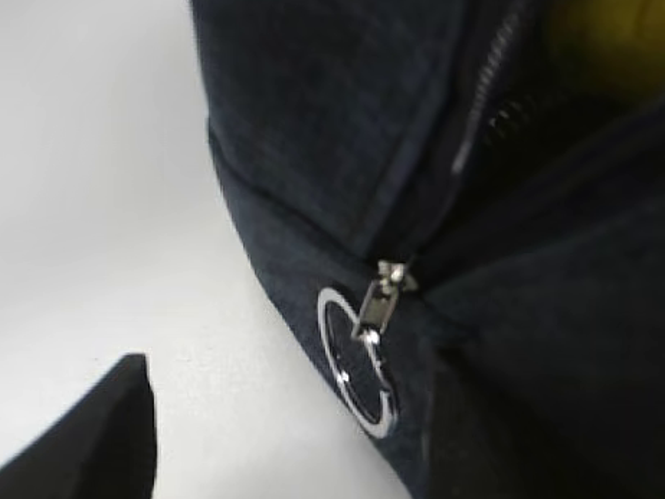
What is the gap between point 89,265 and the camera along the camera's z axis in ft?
0.689

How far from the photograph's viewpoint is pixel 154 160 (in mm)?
224

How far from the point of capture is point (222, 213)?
0.714 feet

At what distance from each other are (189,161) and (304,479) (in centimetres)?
10.4

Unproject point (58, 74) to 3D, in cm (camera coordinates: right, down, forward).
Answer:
(-9.3, -5.9, 23.6)

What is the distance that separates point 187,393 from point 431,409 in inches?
4.11

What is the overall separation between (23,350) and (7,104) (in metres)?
0.085

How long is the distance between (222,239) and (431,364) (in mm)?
114

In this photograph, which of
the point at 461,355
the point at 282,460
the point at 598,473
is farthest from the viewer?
the point at 282,460

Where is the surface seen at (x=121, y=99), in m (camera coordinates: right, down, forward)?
(-0.070, -0.050, 0.232)

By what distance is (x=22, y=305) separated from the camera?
0.205 metres

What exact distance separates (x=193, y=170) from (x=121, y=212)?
0.026m

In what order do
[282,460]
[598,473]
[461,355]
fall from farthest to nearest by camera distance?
[282,460]
[461,355]
[598,473]

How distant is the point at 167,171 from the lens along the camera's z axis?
22.3cm

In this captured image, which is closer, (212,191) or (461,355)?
(461,355)

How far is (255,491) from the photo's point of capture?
0.191 meters

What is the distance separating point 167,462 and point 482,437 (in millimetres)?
124

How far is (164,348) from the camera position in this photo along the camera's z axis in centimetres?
20.2

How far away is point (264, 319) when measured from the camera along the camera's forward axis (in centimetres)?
20.7

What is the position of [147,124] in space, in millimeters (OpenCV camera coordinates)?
(-61, -41, 229)

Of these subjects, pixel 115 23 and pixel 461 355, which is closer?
pixel 461 355

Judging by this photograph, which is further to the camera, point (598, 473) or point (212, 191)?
point (212, 191)

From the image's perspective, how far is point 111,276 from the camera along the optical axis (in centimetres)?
20.9
